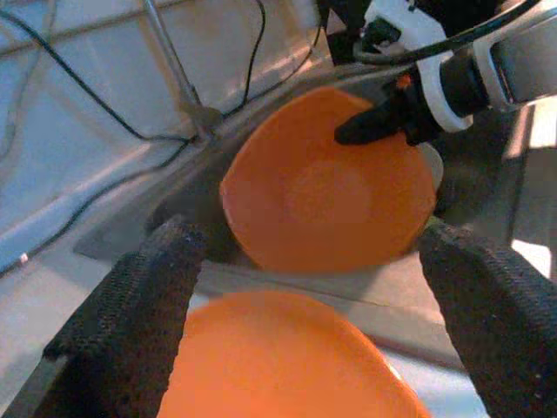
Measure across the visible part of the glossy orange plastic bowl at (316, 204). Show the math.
True size ~ 17.2 cm
Endpoints: (258, 263), (381, 140)
Apparent size = sqrt((381 - 258)**2 + (263 - 140)**2) = 174 px
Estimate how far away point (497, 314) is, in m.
0.07
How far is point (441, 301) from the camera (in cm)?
8.9
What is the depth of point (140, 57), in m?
0.53
